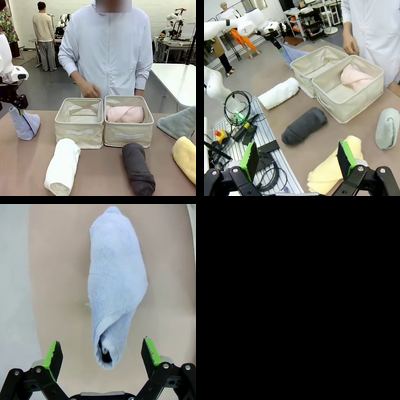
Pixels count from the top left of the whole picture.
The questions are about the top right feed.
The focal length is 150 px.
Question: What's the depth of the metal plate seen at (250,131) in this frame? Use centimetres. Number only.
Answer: 94.4

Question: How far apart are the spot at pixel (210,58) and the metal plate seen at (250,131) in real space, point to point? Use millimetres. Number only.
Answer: 3421

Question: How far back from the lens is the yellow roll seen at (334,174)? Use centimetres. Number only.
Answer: 42.6

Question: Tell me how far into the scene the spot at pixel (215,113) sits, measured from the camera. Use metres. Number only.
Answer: 2.413

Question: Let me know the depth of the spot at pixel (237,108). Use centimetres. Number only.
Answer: 100.8

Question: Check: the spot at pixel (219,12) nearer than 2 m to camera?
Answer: no

